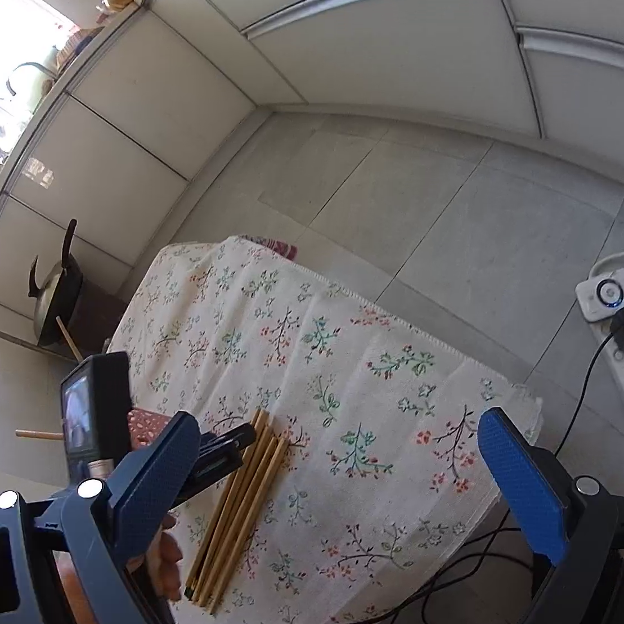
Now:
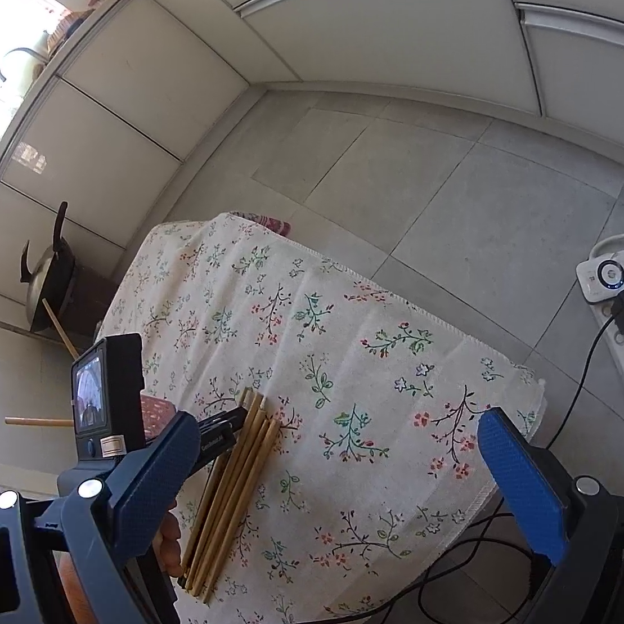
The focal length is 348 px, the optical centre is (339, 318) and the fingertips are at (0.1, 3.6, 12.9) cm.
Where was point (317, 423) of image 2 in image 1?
[324, 441]
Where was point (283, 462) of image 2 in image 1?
[292, 478]
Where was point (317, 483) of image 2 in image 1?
[323, 497]
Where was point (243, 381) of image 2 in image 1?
[251, 400]
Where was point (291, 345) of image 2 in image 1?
[299, 367]
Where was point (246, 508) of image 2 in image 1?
[254, 523]
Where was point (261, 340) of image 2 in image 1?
[270, 361]
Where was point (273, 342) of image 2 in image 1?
[281, 364]
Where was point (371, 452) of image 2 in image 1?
[376, 469]
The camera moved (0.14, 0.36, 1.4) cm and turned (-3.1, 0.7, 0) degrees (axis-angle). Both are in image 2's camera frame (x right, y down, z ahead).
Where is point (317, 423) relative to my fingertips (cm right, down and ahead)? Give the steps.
Same point in image 1: (324, 441)
Lens distortion: small
With the camera's turn undone = (324, 441) rotated by (3.1, -0.7, 0) degrees = (320, 420)
Shift in x = 320 - 317 = 3 px, too small to triangulate
Depth ≈ 26.8 cm
Right of the camera ≈ -1.8 cm
Down from the camera ≈ 8.3 cm
Offset = (right, down, depth) - fingertips = (-1.8, 8.3, 26.8) - (0.1, 3.6, 12.9) = (-1.9, 4.7, 13.9) cm
Is that point where the fingertips would close? no
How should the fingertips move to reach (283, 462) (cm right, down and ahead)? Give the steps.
Same point in image 1: (292, 478)
Lens distortion: too large to triangulate
Depth ≈ 27.3 cm
Right of the camera ≈ -4.7 cm
Down from the camera ≈ 12.1 cm
Offset = (right, down, depth) - fingertips = (-4.7, 12.1, 27.3) - (0.1, 3.6, 12.9) = (-4.8, 8.5, 14.4) cm
Is that point where the fingertips would close? no
